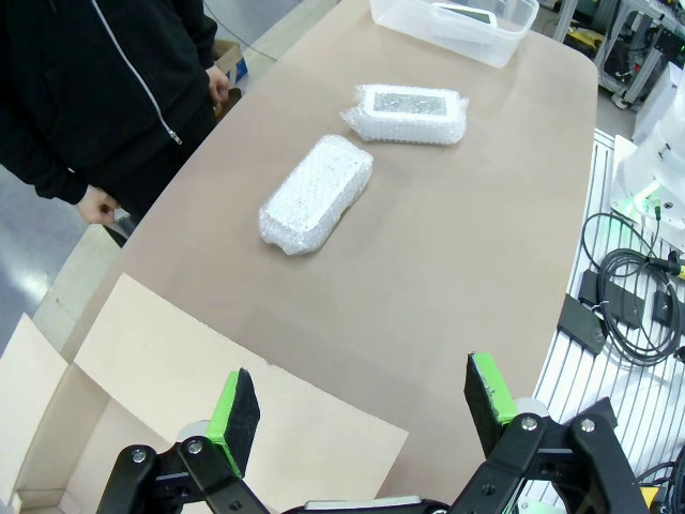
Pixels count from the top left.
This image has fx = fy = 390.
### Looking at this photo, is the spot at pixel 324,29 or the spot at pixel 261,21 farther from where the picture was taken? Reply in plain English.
Of the pair the spot at pixel 324,29 and the spot at pixel 261,21, the one farther out is the spot at pixel 261,21.

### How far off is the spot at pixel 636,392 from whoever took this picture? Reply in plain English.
Seen from the camera, the spot at pixel 636,392 lies at a depth of 20.9 in.

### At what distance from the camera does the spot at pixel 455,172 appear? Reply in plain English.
Measured from the camera, the spot at pixel 455,172 is 21.5 in away.

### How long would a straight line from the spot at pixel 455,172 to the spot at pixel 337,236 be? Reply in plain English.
The Euclidean distance from the spot at pixel 455,172 to the spot at pixel 337,236 measures 7.9 in.

